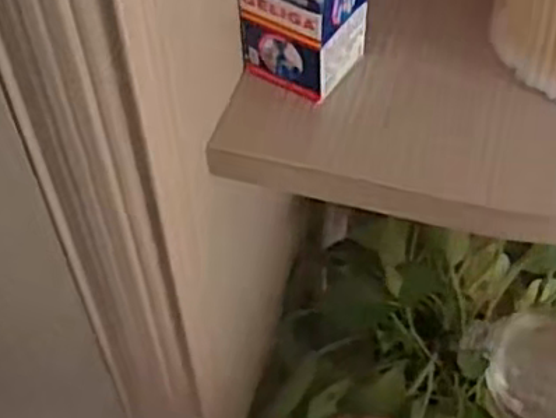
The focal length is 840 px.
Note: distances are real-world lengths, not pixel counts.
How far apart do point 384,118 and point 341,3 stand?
2.11 inches

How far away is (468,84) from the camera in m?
0.382

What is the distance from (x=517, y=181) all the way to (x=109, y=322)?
203 mm

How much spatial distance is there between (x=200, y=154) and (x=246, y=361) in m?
0.218

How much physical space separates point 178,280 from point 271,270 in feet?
0.584

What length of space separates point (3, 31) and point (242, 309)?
0.817 ft

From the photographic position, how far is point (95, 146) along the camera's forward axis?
31.1cm

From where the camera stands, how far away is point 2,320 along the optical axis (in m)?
1.435

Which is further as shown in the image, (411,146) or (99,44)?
(411,146)

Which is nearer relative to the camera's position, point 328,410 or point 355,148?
point 355,148

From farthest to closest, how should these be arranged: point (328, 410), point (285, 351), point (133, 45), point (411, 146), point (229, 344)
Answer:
point (285, 351) > point (328, 410) > point (229, 344) > point (411, 146) > point (133, 45)

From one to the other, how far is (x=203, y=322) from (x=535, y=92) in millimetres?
193

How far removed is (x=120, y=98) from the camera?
0.290 m

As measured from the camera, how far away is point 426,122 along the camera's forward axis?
36.9 centimetres

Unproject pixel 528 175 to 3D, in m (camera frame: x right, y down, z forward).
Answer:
(0.104, -0.014, 0.347)

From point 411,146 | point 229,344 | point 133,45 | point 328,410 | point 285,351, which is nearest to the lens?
point 133,45

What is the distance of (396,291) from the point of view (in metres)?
0.565

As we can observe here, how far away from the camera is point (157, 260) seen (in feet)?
1.172

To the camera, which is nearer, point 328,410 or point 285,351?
point 328,410

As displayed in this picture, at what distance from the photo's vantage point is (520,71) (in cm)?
37.7

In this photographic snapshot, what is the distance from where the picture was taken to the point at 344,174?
0.352 m

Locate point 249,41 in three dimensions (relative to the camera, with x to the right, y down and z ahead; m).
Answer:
(-0.013, -0.074, 0.374)

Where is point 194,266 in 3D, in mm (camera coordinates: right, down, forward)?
(-38, 26, 387)
